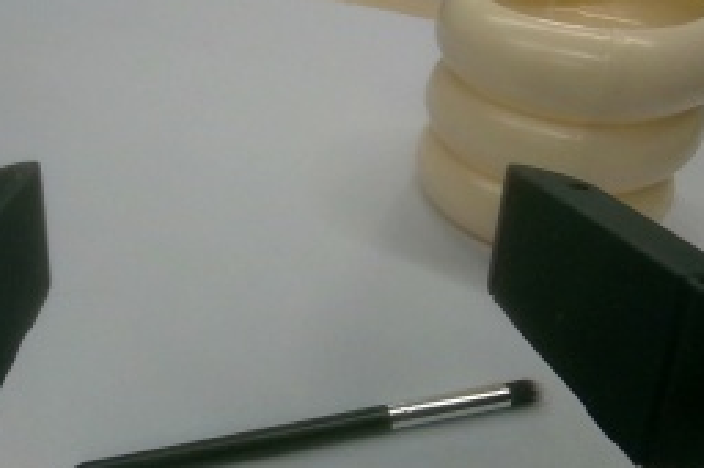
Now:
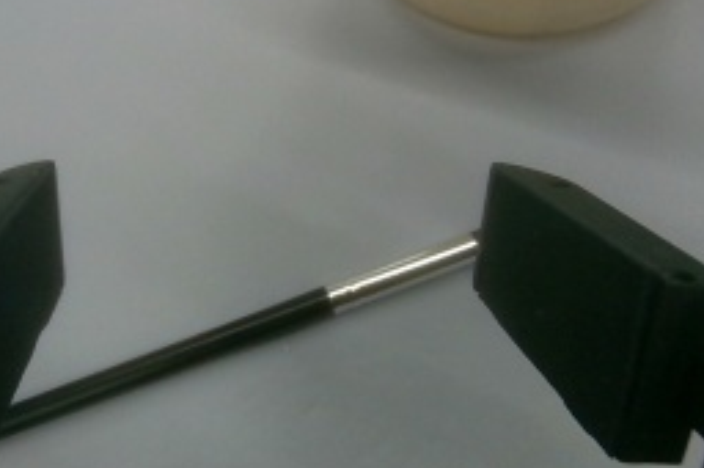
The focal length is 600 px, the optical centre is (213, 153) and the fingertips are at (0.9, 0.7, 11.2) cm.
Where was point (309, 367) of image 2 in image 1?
out of view
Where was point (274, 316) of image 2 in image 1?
[337, 423]
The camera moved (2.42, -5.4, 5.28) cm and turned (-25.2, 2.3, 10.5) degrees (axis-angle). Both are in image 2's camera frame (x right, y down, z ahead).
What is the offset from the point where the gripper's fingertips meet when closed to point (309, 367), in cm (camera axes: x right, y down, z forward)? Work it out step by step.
In image 1: out of view, so can't triangulate
Depth by eye ≈ 15.4 cm
Right of the camera = (x − centre x) × depth / focal length = (309 − 213) × 15.4 / 600 = 2.5 cm
Down from the camera = (y − centre y) × depth / focal length = (367 − 153) × 15.4 / 600 = 5.5 cm
Offset = (right, down, depth) − fingertips = (2.5, 5.5, 15.4) − (0.9, 0.7, 11.2) = (1.6, 4.8, 4.2) cm
Between the fingers? no
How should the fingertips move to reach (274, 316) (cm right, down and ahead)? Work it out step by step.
In image 1: (337, 423)
Lens distortion: small
With the camera's turn undone = (337, 423) rotated by (25.2, -2.3, -10.5) degrees = (323, 121)
Shift in y = 121 − 316 = -195 px
Pixels from centre = 121 − 153 = -32 px
Depth = (focal length × move down − pixels from centre × move ahead) / shift = (600 × (-5.4) − (-32) × 5.28) / (-195) = (-3240 − (-168.96)) / (-195) = -3071.04 / (-195) = 15.7 cm
Right of the camera = (x − centre x) × depth / focal length = (274 − 213) × 15.7 / 600 = 1.6 cm
Down from the camera = (y − centre y) × depth / focal length = (316 − 153) × 15.7 / 600 = 4.3 cm
Offset = (right, down, depth) − fingertips = (1.6, 4.3, 15.7) − (0.9, 0.7, 11.2) = (0.7, 3.6, 4.5) cm
Between the fingers? no
